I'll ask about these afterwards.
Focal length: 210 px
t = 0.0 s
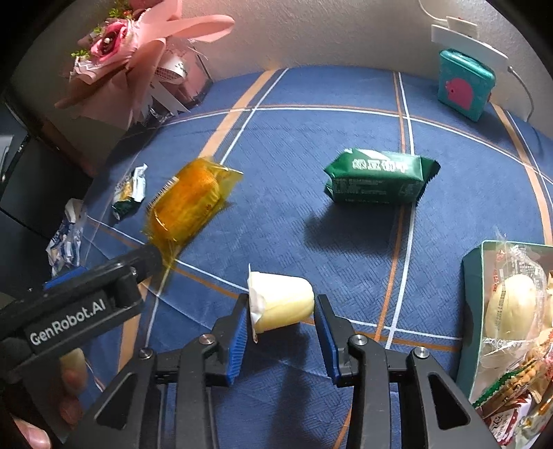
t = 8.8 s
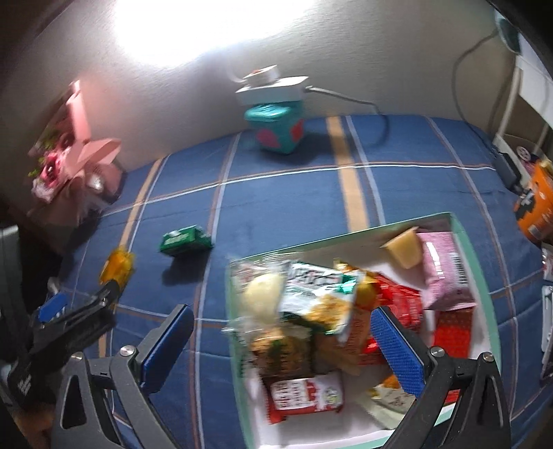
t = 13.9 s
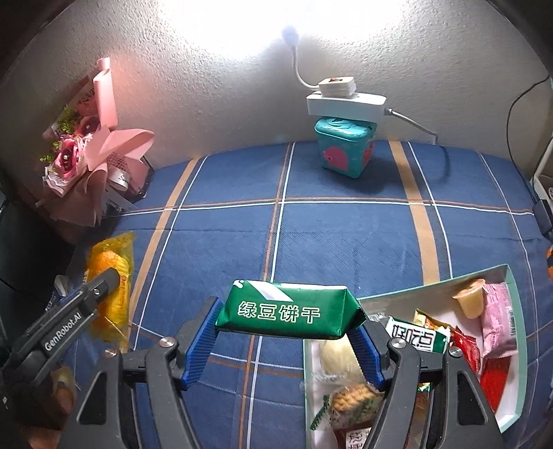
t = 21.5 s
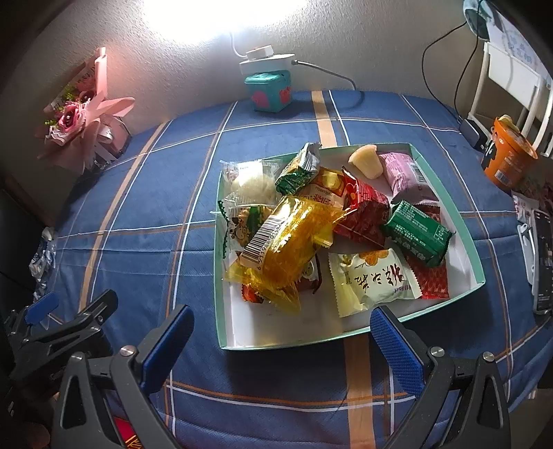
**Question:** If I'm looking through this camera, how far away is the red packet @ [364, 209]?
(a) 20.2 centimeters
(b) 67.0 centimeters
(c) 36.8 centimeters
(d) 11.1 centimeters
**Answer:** a

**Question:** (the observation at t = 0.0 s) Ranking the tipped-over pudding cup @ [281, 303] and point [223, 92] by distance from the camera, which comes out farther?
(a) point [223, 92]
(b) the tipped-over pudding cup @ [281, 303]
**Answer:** a

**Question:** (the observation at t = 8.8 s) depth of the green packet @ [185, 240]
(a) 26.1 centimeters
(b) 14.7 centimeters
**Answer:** a

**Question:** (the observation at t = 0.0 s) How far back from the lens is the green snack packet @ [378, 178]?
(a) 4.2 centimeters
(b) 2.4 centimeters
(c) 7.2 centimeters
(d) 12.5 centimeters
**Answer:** d

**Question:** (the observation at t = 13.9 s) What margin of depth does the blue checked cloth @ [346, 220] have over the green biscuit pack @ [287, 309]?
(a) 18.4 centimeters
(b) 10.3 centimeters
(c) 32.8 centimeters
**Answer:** a

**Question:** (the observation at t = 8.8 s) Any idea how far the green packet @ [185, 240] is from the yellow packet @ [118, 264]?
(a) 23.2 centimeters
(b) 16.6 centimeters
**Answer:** b

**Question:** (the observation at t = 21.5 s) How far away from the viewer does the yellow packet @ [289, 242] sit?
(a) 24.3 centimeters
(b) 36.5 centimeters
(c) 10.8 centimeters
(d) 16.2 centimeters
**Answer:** d

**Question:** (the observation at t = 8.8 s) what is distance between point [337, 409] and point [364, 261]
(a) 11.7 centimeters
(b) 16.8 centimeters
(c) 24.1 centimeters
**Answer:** b

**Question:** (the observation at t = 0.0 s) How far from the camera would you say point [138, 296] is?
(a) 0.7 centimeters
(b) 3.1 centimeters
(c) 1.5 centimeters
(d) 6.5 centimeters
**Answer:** d

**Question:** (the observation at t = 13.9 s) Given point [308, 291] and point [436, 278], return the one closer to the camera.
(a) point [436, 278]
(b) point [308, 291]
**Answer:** b

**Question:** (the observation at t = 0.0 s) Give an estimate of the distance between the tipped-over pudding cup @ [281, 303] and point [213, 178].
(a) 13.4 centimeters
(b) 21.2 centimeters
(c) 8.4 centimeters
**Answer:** a

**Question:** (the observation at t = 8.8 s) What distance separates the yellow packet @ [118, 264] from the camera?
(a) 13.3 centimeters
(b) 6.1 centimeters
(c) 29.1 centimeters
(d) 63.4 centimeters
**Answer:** c

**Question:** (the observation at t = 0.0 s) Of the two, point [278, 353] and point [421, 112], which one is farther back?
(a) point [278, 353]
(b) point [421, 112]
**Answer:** b

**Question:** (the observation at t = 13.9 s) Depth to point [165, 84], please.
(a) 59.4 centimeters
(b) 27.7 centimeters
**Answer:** b

